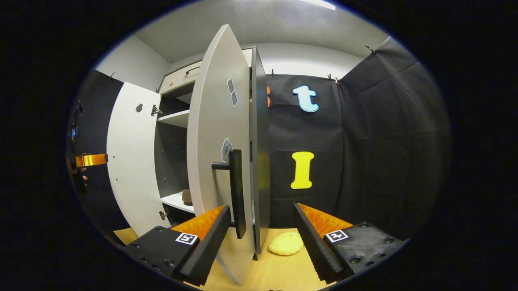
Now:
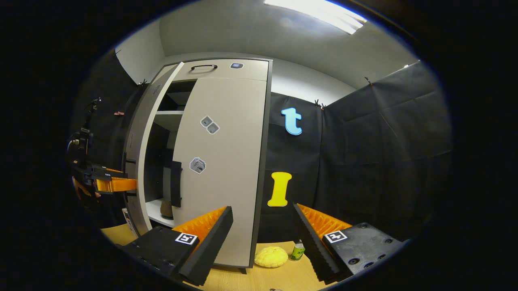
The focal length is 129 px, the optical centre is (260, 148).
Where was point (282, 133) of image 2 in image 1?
[297, 112]
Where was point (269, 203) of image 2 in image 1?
[293, 186]
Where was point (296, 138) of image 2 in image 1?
[313, 115]
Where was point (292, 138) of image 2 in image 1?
[309, 116]
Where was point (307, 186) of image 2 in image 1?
[333, 165]
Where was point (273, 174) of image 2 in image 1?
[294, 155]
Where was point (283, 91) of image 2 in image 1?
[292, 71]
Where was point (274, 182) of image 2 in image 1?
[295, 162]
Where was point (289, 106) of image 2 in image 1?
[301, 84]
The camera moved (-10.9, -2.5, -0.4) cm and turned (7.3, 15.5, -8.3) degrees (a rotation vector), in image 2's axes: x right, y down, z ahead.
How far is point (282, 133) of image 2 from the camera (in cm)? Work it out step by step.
Match in image 1: (297, 112)
Lens distortion: too large to triangulate
Depth ≈ 100.7 cm
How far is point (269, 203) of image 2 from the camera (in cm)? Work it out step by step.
Match in image 1: (293, 186)
Lens distortion: too large to triangulate
Depth ≈ 87.6 cm
